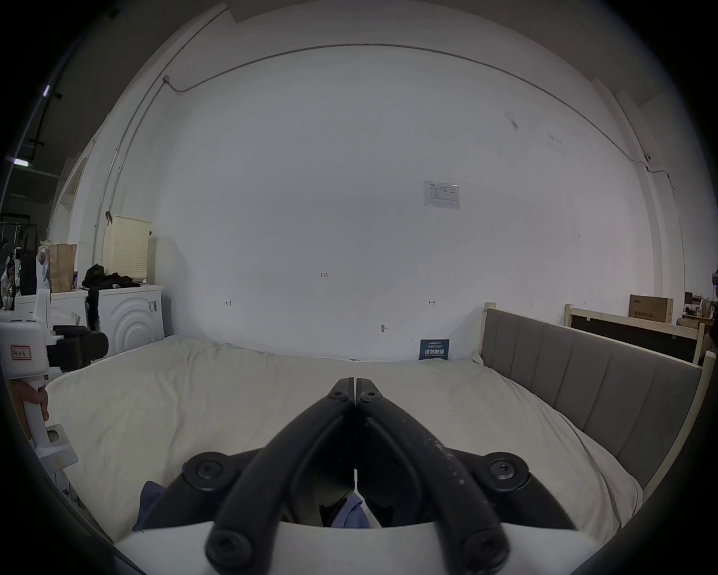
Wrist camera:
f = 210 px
1. Is point x=403, y=200 farther from the camera than point x=473, y=442, or is it the other way around?
A. point x=473, y=442
B. point x=403, y=200
B
2. Report the point-to-point distance between point x=475, y=304 and point x=422, y=319.
A. 6 inches
B. 4 inches
C. 14 inches
D. 9 inches
C
3. Find the depth of point x=422, y=319.
A. 24 inches
B. 45 inches
B
4. What's the z-distance of point x=354, y=212 from the camera?
A. 129 inches
B. 27 inches
C. 45 inches
D. 77 inches
C
5. What's the camera depth reading for point x=493, y=179?
A. 43 inches
B. 80 inches
A
6. How far is point x=353, y=110 away from point x=354, y=212?
A. 31 inches
B. 10 inches
C. 18 inches
A
